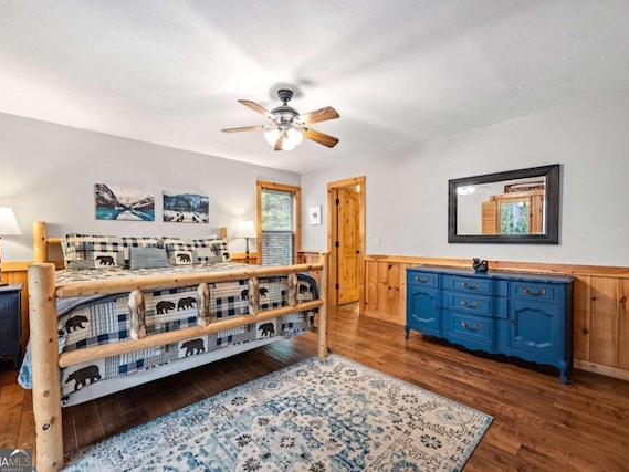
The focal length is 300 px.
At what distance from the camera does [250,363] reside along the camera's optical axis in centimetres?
277

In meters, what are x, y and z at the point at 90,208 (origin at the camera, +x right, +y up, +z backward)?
(-2.53, 0.31, -3.38)

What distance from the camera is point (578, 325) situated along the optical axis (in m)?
2.67

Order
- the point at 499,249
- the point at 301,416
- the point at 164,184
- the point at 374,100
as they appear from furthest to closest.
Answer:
the point at 164,184
the point at 499,249
the point at 374,100
the point at 301,416

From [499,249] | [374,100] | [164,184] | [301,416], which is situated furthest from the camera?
[164,184]

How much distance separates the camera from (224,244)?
4073 millimetres

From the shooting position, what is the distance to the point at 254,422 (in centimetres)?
189

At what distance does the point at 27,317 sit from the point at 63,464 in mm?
2143

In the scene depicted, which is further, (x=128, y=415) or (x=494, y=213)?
(x=494, y=213)

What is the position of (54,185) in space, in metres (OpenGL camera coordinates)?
(-2.74, 0.54, -3.16)

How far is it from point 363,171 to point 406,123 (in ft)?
4.58

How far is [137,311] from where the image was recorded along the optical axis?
175cm

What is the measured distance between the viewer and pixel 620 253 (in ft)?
8.19

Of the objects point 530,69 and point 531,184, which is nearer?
point 530,69

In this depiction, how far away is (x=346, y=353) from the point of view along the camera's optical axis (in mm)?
2994

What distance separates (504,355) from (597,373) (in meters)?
0.68

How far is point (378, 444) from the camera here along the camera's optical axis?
1695 millimetres

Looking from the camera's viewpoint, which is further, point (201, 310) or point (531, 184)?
point (531, 184)

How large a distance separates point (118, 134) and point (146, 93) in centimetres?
133

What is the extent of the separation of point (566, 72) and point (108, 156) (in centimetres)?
442

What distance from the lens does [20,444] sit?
1692 millimetres

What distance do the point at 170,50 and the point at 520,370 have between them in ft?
12.0

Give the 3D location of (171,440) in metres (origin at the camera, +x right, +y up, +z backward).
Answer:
(-0.82, -1.18, -1.73)
